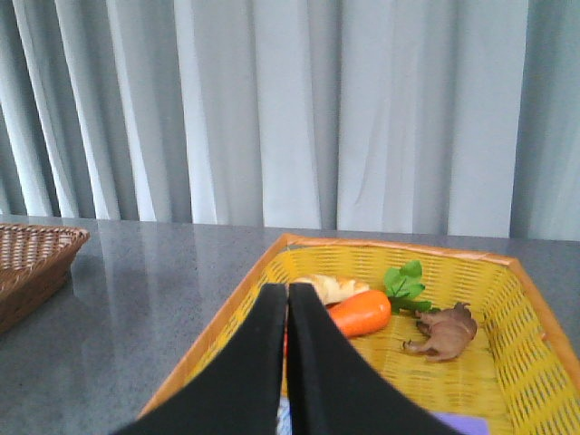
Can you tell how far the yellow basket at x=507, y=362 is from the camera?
Roughly 403 millimeters.
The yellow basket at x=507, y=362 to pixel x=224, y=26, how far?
About 617 millimeters.
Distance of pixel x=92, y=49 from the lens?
It's about 780 millimeters away.
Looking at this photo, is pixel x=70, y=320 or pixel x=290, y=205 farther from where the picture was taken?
Pixel x=290, y=205 is the more distant one.
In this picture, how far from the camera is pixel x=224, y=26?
720 millimeters.
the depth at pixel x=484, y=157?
676 millimeters.
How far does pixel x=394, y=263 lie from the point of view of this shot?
I'd estimate 547 millimeters.
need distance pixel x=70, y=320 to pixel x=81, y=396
About 144 millimeters apart.
